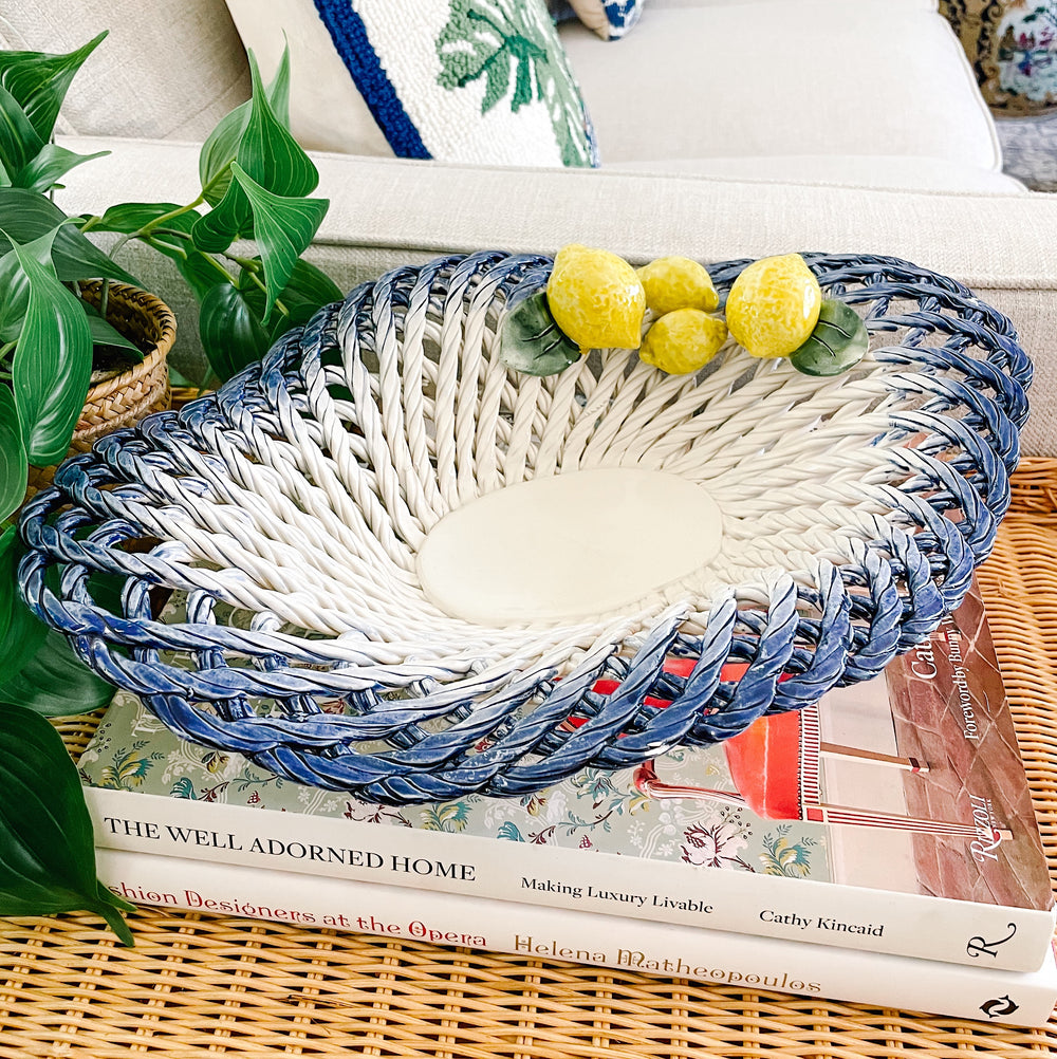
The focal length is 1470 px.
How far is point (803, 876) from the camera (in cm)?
51.2
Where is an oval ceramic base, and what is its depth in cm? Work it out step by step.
Location: (569, 545)
Endpoints: (419, 575), (721, 516)
Apparent span = sqrt((721 - 419)^2 + (575 - 516)^2) = 308 px
True span: about 12.7 cm
Depth = focal length * true span / apparent span = 1470 * 12.7 / 308 = 60.6 cm
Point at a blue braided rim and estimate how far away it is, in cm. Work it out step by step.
Location: (539, 711)
Endpoints: (50, 623), (1006, 497)
Apparent span = sqrt((1006 - 50)^2 + (623 - 497)^2) = 964 px
True span: about 33.5 cm
Depth = focal length * true span / apparent span = 1470 * 33.5 / 964 = 51.1 cm
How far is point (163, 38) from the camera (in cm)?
86.9
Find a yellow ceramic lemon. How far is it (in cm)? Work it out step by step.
Location: (596, 298)
Endpoints: (559, 249), (634, 349)
Apparent span = sqrt((634 - 559)^2 + (349 - 249)^2) = 125 px
True span: about 5.2 cm
Depth = focal length * true span / apparent span = 1470 * 5.2 / 125 = 61.2 cm
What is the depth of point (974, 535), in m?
0.542
